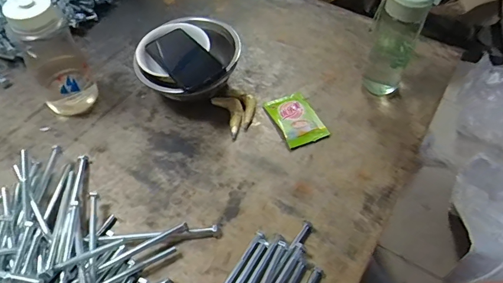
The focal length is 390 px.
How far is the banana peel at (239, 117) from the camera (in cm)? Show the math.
Edge pixels: (225, 89), (248, 128)
True size ≈ 8.3 cm
Size in pixels = √((248 - 225)² + (128 - 89)²) = 45 px
Depth = focal length · true size / size in pixels = 390 · 8.3 / 45 = 71.9 cm
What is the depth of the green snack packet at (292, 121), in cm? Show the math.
Edge pixels: (282, 97), (310, 142)
True size ≈ 9.6 cm
Size in pixels = √((310 - 282)² + (142 - 97)²) = 53 px
Depth = focal length · true size / size in pixels = 390 · 9.6 / 53 = 70.6 cm
